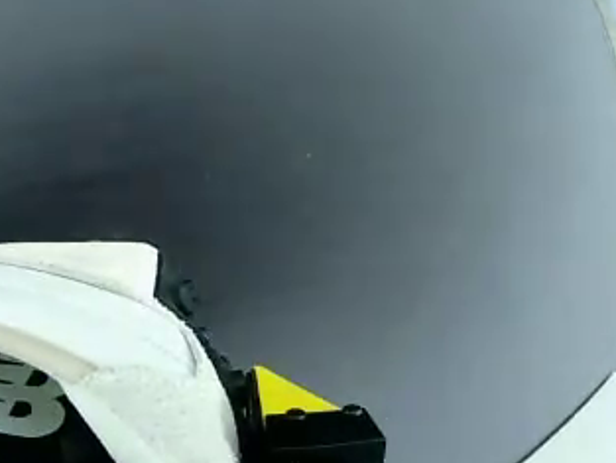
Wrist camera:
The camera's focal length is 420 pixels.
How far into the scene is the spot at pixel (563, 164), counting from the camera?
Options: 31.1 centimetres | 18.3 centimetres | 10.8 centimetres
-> 31.1 centimetres
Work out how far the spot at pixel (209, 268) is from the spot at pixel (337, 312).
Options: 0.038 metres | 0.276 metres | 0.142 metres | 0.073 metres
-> 0.073 metres
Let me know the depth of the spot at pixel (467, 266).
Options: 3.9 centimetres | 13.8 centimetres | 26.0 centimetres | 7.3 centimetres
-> 26.0 centimetres
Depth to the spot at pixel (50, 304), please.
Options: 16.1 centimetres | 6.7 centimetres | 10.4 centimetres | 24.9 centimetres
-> 6.7 centimetres
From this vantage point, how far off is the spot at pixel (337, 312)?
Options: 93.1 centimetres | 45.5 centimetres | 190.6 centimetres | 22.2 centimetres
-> 22.2 centimetres
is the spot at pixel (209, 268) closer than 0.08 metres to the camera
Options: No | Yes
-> No
